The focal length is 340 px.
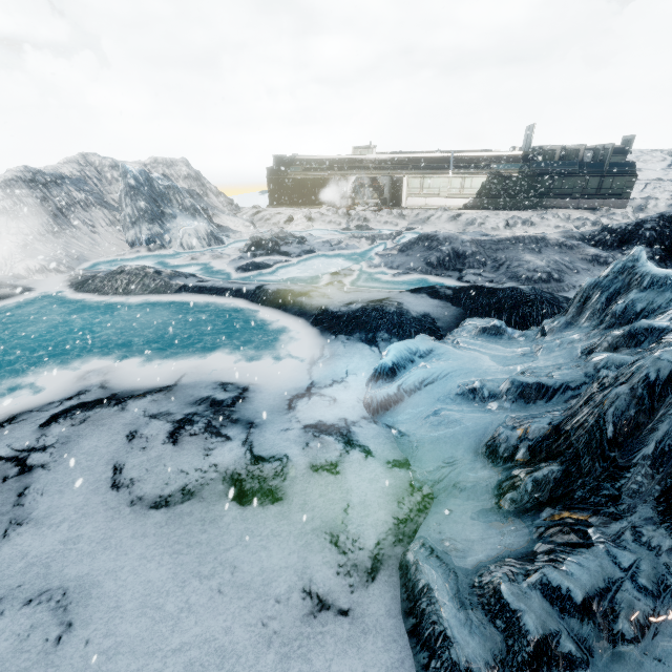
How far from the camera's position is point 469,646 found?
3.23 m

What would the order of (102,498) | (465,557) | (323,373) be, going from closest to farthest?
(465,557) < (102,498) < (323,373)

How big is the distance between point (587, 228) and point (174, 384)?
98.9 feet

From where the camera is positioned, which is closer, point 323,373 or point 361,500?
point 361,500

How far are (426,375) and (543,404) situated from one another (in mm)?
2605

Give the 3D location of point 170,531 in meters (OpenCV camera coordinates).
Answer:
(-2.51, 2.98, 5.11)

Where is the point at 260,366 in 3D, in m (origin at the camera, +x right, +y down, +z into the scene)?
(-2.17, 0.90, 9.71)

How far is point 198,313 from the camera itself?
1363 centimetres

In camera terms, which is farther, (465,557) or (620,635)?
(465,557)

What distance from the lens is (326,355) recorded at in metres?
10.0

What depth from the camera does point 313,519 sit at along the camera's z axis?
515cm

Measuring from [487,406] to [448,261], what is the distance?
12013 mm

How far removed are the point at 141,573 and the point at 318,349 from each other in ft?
22.4

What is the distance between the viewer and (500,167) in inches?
1168

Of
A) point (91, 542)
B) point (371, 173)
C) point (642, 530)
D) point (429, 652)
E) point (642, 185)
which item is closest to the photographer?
point (642, 530)

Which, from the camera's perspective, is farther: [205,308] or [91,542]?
[205,308]

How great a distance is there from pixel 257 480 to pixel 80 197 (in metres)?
26.5

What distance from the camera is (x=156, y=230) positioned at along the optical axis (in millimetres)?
23562

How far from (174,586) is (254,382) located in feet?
16.1

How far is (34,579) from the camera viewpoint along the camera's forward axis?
455cm

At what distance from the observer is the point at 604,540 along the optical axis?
10.7 ft

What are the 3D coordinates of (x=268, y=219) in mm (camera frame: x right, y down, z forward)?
(-6066, -10392, 30094)

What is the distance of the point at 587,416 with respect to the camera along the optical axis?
4059 mm
